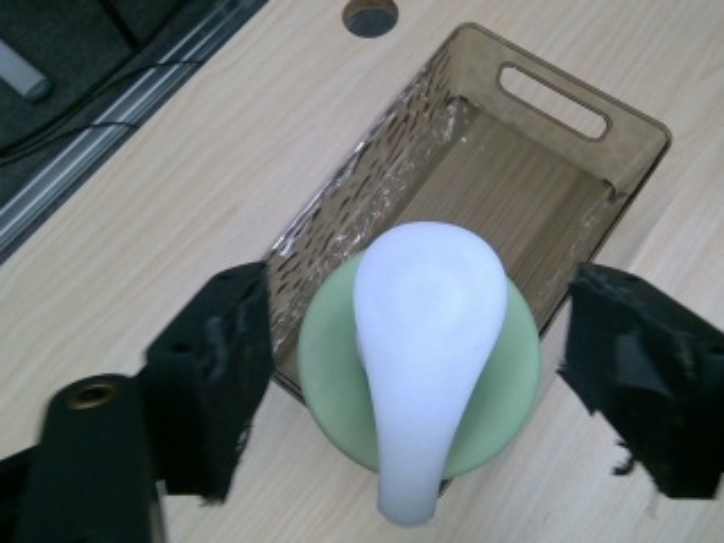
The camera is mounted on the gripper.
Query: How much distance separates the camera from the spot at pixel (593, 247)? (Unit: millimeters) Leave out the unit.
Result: 287
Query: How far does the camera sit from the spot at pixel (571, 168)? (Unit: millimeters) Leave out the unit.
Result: 370
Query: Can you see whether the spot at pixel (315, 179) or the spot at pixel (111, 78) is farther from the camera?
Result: spot at pixel (111, 78)
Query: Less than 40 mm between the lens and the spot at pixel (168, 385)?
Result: No
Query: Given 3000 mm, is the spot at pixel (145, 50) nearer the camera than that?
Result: Yes
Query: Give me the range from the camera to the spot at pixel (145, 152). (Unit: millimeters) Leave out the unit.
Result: 409
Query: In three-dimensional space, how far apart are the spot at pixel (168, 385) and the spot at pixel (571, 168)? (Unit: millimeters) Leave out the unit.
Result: 367
